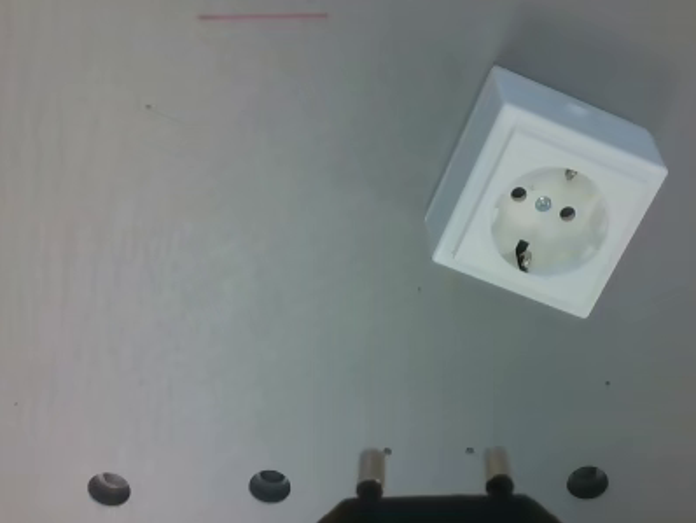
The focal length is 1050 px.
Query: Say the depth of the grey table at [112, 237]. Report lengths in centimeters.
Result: Around 41.7 centimeters.
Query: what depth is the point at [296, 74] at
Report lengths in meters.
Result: Close to 0.388 meters.
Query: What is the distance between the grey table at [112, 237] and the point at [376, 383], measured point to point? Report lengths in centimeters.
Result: 11.8 centimeters or so.
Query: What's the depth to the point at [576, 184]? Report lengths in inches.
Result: Depth: 14.1 inches.
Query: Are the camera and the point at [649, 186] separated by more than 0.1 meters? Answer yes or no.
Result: Yes.
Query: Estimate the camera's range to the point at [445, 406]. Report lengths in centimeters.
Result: Around 44.1 centimeters.
